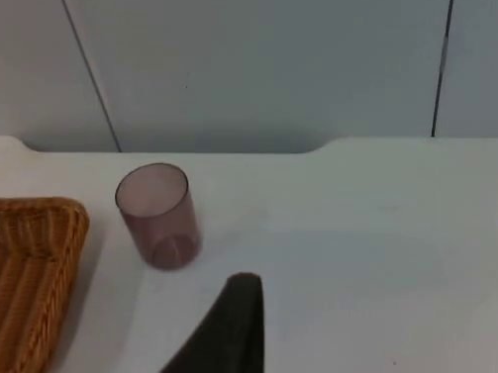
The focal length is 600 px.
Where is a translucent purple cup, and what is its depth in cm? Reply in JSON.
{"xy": [152, 197], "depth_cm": 59.8}
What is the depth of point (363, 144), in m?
0.734
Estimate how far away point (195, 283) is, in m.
0.596
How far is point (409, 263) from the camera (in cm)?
60.0
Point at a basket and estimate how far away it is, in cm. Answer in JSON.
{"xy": [29, 239], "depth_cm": 61.0}
